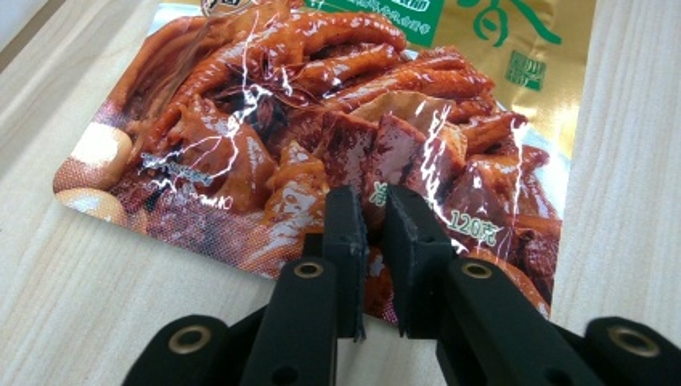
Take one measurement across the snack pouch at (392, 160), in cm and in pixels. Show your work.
True size ≈ 17.4 cm
Endpoints: (65, 160), (569, 160)
Size in pixels = 569 - 65 = 504 px
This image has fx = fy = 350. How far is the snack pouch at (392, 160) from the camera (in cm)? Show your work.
Distance from the camera = focal length · true size / size in pixels = 350 · 17.4 / 504 = 12.1 cm
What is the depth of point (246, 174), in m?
0.112
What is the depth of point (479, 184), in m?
0.114
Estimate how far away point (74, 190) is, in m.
0.113
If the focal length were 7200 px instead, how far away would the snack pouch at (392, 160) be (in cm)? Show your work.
Distance from the camera = focal length · true size / size in pixels = 7200 · 17.4 / 504 = 248.6 cm
